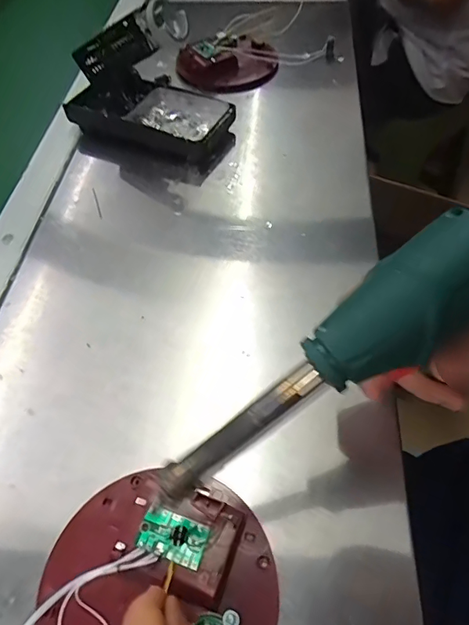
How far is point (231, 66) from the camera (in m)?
0.519
